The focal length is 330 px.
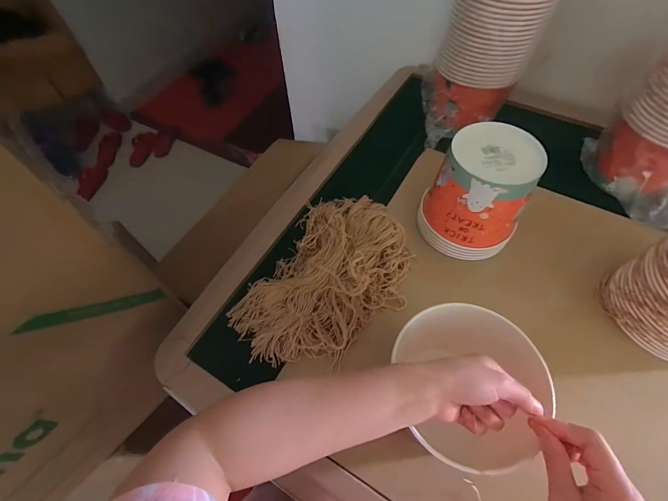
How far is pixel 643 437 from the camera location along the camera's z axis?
1.436 ft

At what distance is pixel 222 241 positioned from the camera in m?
1.097

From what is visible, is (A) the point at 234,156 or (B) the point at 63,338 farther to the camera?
(A) the point at 234,156

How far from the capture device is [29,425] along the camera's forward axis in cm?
48.5

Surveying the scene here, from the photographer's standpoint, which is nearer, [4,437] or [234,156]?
[4,437]

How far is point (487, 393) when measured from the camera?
296 mm

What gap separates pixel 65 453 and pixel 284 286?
0.494 metres

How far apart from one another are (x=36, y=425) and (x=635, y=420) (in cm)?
86.1

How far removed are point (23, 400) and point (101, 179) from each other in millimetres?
1535

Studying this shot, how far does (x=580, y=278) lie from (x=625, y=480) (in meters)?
0.641

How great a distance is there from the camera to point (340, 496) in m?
0.401

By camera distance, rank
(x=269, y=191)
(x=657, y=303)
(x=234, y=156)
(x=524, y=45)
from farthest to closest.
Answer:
(x=234, y=156) > (x=269, y=191) > (x=524, y=45) > (x=657, y=303)

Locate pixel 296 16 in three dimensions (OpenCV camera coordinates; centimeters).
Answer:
(-11.9, -73.8, 103.6)

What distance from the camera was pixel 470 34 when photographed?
1.807 ft

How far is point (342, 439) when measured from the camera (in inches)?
11.77

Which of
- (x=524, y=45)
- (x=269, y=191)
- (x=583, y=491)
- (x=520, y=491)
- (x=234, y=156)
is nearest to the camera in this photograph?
(x=583, y=491)

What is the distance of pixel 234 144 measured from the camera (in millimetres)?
1740

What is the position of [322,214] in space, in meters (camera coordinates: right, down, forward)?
(-0.020, -0.062, 0.570)

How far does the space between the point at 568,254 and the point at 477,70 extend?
48.6 centimetres

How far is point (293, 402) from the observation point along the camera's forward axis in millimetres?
288

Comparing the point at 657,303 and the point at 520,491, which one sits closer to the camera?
the point at 520,491

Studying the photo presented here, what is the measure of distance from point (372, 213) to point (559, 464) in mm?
381

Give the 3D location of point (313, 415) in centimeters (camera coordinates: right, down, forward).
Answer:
(-1.7, 14.3, 28.4)
